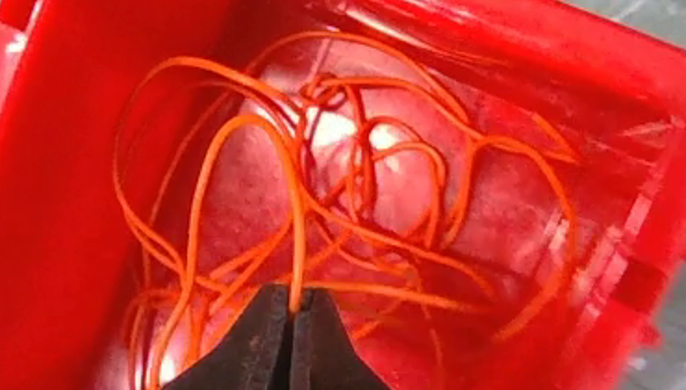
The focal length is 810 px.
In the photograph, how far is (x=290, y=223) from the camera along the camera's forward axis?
0.673ft

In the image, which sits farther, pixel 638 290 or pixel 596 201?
pixel 596 201

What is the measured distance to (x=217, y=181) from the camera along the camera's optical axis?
20.9cm

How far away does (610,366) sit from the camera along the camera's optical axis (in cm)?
12.4

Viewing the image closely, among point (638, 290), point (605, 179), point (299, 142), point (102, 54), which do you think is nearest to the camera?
point (638, 290)

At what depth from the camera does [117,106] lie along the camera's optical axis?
17.2 centimetres

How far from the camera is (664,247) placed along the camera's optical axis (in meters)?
0.121

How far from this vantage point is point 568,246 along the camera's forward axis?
0.192 metres

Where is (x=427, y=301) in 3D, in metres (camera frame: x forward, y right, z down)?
(0.195, 0.020, 0.026)

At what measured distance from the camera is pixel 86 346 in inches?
8.24

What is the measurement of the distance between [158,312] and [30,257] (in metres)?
0.053

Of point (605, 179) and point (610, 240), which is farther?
point (605, 179)

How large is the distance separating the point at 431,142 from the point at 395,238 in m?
0.025

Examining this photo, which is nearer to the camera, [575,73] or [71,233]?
[575,73]

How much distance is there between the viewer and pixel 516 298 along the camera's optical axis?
19.7 centimetres

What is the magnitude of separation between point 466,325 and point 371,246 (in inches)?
1.20

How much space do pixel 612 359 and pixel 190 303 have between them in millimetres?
118

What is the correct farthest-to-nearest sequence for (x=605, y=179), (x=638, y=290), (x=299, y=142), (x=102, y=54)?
(x=299, y=142) → (x=605, y=179) → (x=102, y=54) → (x=638, y=290)

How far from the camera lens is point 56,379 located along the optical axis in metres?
0.202

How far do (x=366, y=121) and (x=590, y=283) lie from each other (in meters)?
0.087

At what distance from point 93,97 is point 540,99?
9.8 cm

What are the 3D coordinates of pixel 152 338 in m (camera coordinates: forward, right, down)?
(0.214, -0.051, 0.038)

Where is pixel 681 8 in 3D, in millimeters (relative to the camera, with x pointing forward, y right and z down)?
(193, 81, -44)
